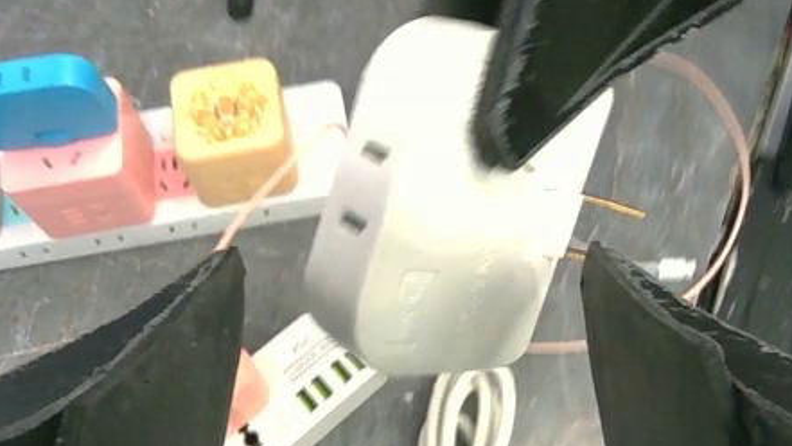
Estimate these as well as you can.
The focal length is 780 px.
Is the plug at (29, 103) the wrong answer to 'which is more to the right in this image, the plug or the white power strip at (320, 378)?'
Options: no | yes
yes
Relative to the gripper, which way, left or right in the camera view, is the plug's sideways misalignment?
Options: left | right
left
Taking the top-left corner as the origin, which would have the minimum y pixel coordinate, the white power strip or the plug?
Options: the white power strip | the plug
the plug
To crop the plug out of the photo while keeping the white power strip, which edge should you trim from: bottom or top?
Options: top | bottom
top
